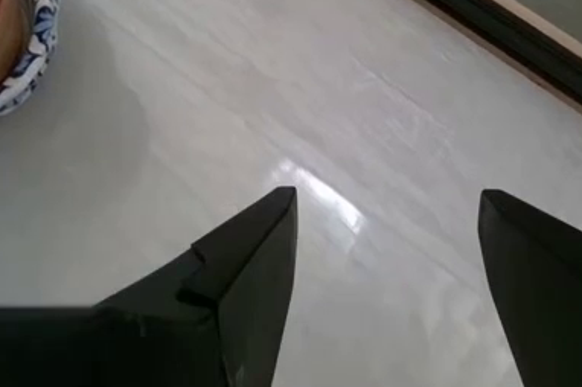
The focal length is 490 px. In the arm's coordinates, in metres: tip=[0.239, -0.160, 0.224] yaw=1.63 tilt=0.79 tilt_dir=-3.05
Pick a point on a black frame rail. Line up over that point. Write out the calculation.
Black frame rail: at (488, 17)
Going straight down, the gripper lands at: (369, 304)
Offset right in the picture ≈ 0.095 m
Offset up in the picture ≈ 0.203 m
Picture right, in the arm's axes = (cos(yaw), sin(yaw)) = (cos(1.63), sin(1.63)) = (-0.059, 0.998)
Picture up, in the arm's axes = (-sin(yaw), cos(yaw)) = (-0.998, -0.059)
Move = offset right × picture right + offset up × picture up = 0.095 × (-0.059, 0.998) + 0.203 × (-0.998, -0.059) = (-0.208, 0.083) m
Target = tip + move = (0.239, -0.160) + (-0.208, 0.083) = (0.031, -0.077) m
Distance to move = √((-0.208)² + 0.083²) = 0.224 m
Lined up before the move (within 0.02 m)? 0.224 ≥ 0.02, so no
